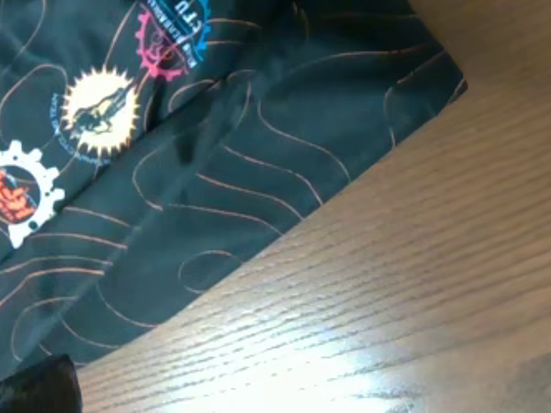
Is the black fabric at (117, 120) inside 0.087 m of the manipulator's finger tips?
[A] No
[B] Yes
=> A
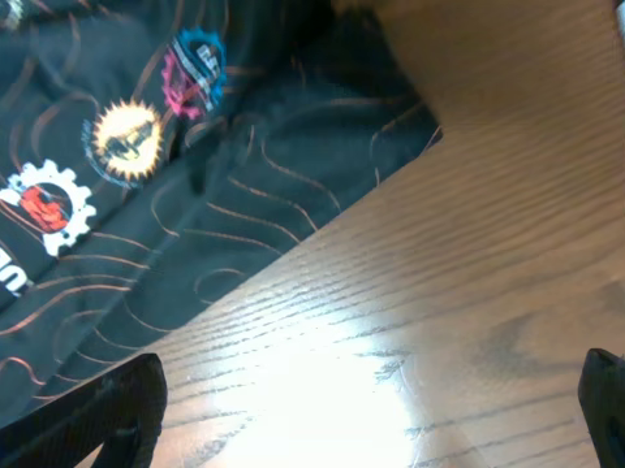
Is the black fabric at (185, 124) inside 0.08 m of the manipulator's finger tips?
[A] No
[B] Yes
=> A
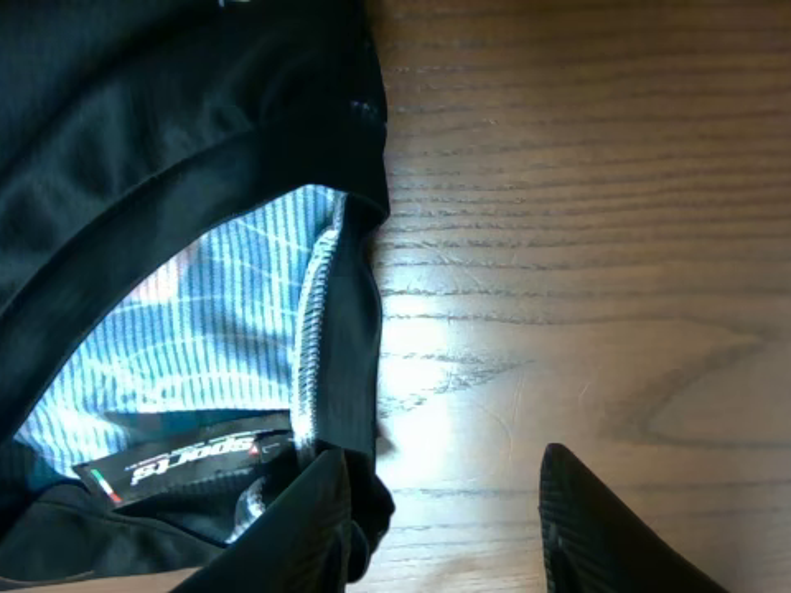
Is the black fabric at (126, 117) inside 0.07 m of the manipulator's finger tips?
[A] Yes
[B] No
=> B
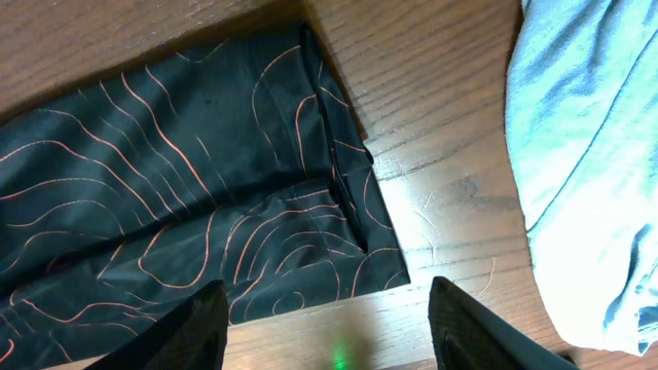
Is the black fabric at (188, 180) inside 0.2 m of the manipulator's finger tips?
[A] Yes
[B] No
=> A
